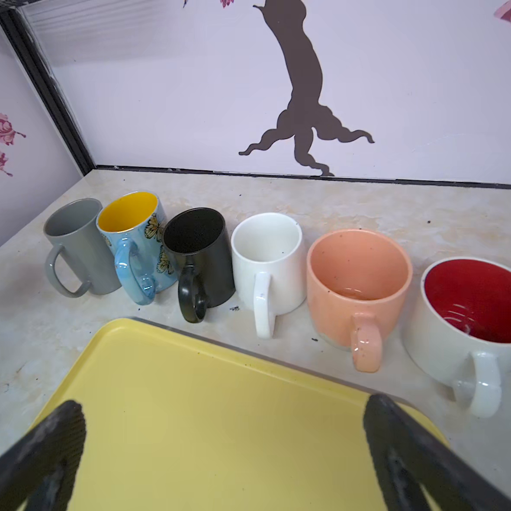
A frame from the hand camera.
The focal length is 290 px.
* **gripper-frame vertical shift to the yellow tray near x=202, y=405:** Down 18.3 centimeters.
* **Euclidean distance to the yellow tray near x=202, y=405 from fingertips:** 23.0 centimeters.
